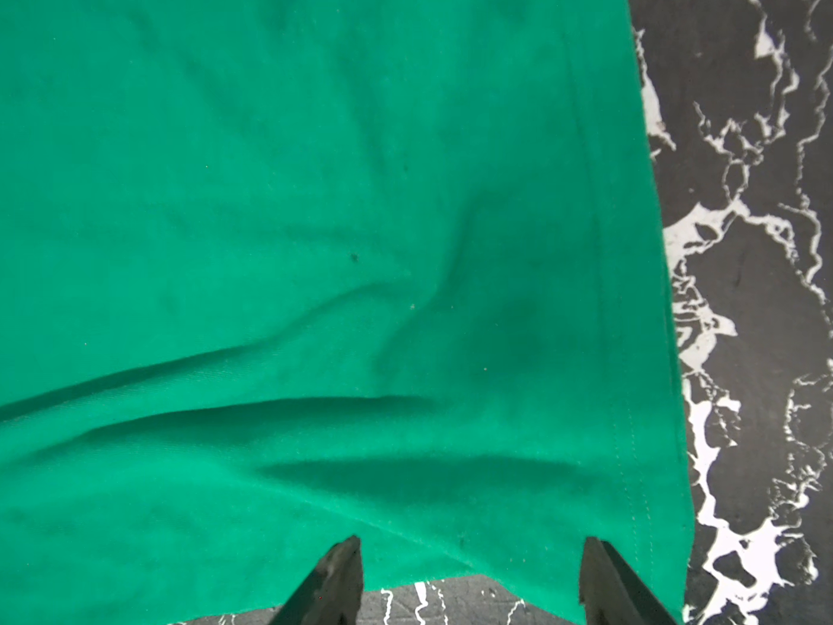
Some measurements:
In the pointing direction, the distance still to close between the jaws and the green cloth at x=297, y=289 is 7 centimetres.
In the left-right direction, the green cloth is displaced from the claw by 6 centimetres left.
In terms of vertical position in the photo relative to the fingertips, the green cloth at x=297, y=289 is further up.
